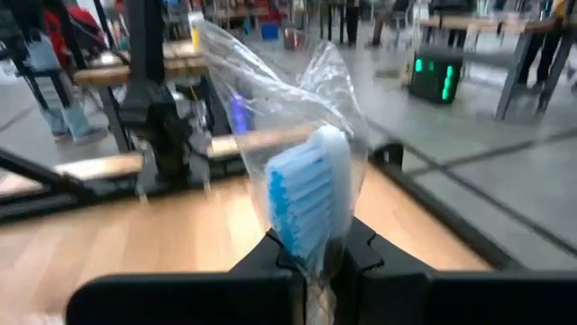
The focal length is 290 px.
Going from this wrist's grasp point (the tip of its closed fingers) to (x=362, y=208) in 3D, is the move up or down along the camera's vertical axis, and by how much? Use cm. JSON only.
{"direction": "down", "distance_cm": 5.6}

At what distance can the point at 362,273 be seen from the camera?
0.06 m

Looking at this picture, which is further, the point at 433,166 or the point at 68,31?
the point at 433,166

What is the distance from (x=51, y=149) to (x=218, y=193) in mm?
3006

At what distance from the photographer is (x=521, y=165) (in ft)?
6.98

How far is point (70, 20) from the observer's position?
1505mm

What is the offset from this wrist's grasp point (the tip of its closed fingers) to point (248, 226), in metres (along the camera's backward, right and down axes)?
(-0.320, -0.068, 0.079)

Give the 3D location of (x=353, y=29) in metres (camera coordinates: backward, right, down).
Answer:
(-5.625, 1.284, -2.520)

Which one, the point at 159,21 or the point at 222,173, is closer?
the point at 159,21

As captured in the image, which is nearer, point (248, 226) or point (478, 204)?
point (248, 226)

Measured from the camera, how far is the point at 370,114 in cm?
315.1

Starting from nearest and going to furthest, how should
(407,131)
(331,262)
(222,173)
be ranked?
(331,262) → (222,173) → (407,131)

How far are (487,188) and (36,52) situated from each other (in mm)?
2773

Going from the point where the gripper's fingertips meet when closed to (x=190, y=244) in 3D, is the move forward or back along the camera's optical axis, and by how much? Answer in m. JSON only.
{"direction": "forward", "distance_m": 0.293}

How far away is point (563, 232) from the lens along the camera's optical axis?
154.4 cm

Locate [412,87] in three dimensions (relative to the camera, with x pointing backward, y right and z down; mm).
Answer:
(-3460, 1486, -864)

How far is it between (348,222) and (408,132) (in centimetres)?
288.4

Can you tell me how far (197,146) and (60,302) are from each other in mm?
317

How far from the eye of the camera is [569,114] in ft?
9.42

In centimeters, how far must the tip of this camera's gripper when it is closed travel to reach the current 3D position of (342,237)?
3.7

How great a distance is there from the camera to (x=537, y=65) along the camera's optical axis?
297.3 centimetres

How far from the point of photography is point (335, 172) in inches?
2.77

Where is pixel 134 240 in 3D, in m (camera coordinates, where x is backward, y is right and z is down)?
(-0.415, -0.218, 0.115)

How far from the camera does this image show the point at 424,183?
6.579 feet

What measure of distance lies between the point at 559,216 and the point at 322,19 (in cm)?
501.2

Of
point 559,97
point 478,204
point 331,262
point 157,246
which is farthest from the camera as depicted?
point 559,97

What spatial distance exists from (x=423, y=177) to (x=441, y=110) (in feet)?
4.68
